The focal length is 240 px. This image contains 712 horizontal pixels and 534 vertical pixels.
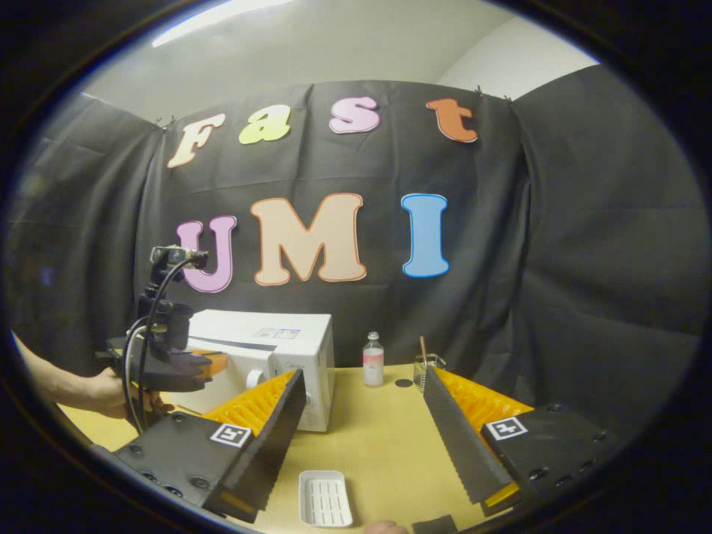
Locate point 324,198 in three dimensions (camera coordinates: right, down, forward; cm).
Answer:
(-10.6, -26.0, 75.6)

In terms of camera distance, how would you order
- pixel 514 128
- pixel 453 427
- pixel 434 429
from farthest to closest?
pixel 514 128 > pixel 434 429 > pixel 453 427

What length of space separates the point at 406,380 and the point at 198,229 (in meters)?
0.929

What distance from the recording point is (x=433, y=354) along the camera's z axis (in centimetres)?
63.1

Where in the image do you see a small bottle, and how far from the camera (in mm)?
(373, 360), 615 mm

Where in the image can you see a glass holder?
[429, 361]

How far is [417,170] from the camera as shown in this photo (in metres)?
0.751

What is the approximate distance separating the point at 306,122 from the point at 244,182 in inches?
14.74

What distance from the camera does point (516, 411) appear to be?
0.069m

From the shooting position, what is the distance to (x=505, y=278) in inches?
29.05

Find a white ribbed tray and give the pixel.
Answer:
(325, 497)

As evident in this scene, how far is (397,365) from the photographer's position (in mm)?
749

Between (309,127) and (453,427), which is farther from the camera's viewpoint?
(309,127)

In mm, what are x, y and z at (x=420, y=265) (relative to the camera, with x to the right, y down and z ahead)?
(209, -7, 743)

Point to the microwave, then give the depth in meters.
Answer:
(288,343), 0.423 meters

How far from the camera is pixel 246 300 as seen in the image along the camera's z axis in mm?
743

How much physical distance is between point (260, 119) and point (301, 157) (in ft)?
1.113

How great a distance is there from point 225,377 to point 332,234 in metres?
0.555

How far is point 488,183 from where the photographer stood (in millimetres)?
735

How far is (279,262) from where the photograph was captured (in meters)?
0.743

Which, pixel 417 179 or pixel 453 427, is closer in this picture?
pixel 453 427
